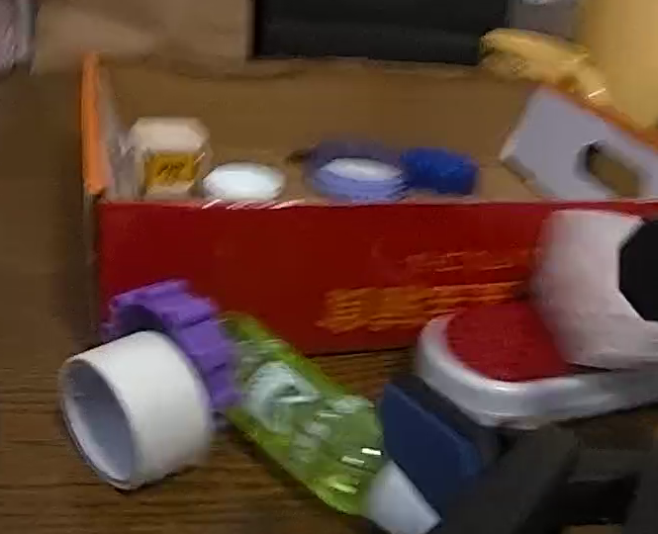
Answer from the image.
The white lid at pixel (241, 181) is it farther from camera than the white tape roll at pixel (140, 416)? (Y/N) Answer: Y
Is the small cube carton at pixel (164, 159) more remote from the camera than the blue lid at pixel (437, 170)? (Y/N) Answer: N
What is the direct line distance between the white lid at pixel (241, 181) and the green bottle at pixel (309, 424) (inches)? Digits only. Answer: 8.5
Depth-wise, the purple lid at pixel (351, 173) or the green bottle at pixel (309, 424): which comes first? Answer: green bottle
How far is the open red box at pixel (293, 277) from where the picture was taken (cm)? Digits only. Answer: 27.6
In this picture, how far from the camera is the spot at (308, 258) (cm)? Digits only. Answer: 27.3
